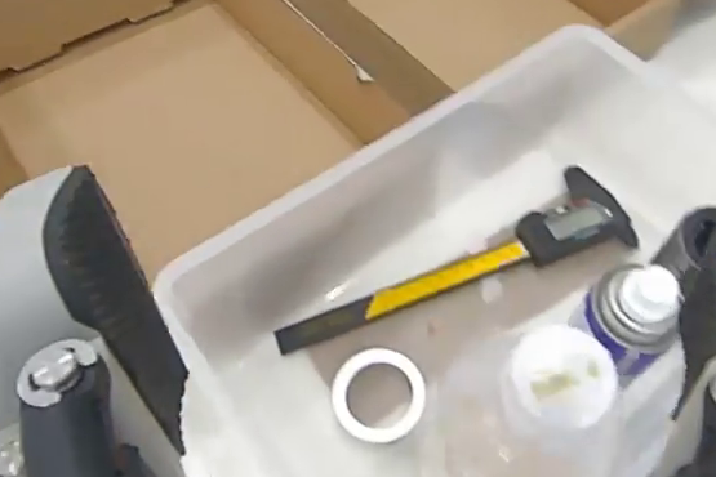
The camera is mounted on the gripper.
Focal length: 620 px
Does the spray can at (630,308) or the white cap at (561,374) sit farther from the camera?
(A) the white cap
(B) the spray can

B

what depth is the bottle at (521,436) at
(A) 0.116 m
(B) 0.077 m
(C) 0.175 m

C

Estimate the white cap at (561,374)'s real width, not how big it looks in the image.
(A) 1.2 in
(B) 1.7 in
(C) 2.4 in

A

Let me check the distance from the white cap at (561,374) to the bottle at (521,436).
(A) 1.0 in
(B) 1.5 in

A

